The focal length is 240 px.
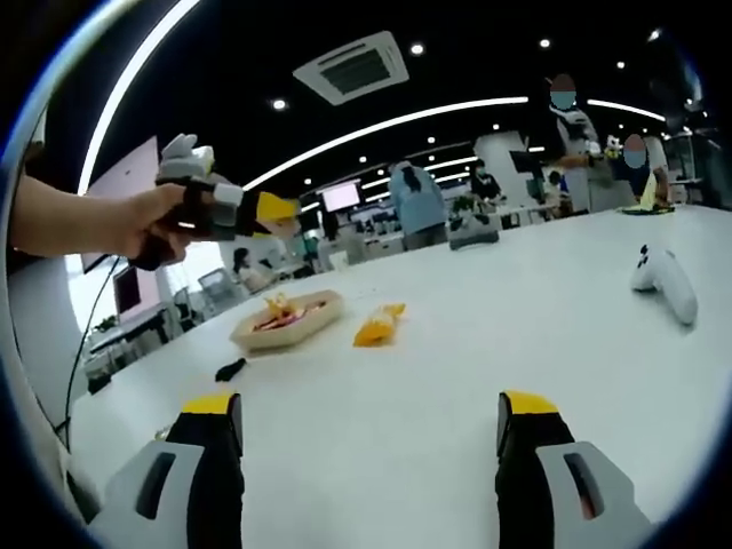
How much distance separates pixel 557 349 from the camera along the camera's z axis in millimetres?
141

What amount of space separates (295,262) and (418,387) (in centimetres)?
418.9

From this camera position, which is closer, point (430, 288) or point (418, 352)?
point (418, 352)

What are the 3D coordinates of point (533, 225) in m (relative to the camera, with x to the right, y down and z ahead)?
(0.661, -0.234, 0.802)

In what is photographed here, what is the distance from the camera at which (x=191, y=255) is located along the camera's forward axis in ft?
11.717

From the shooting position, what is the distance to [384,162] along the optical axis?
5019mm

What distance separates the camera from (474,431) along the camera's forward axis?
0.353 ft

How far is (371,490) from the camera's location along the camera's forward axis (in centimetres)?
8.8

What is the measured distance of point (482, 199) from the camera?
3373mm

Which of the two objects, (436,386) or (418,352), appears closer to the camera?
(436,386)

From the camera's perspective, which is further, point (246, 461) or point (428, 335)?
point (428, 335)

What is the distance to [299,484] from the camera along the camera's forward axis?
9.7 centimetres

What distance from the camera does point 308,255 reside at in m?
3.994

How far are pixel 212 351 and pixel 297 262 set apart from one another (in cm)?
384.4

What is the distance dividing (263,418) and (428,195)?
208.9cm

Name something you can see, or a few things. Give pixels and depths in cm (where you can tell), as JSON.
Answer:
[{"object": "tray", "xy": [303, 324], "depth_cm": 32.1}, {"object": "white controller", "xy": [667, 280]}]

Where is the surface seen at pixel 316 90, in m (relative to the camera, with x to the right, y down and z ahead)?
(-0.556, -1.972, 1.849)

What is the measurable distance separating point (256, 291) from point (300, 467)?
9.131 feet
